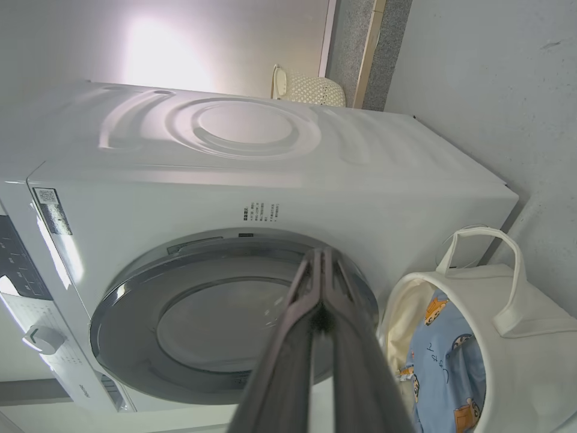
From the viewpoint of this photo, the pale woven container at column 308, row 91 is 98.6 centimeters away.
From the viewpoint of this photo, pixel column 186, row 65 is 116.1 centimeters away.
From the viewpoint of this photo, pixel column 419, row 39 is 79.4 centimeters away.
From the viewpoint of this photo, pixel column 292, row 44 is 116.5 centimeters away.
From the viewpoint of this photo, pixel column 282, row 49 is 117.0 centimeters away.
